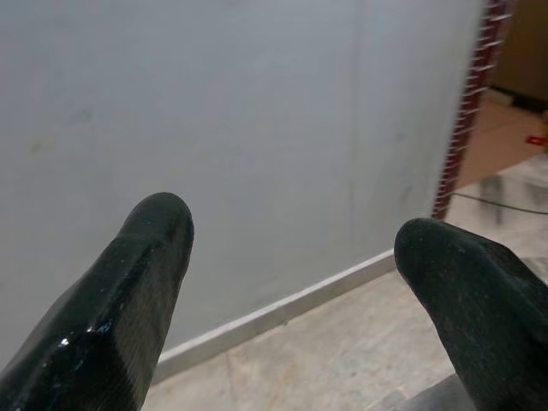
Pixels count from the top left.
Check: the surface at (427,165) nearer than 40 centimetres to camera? no
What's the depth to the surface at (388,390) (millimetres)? About 833 millimetres from the camera.
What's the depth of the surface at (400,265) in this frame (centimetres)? 10.5 centimetres or so.
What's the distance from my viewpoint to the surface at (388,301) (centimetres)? 101.3 centimetres.
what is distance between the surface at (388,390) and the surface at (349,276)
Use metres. It comes to 0.302 metres.
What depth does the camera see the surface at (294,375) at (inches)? Looks like 34.3 inches.
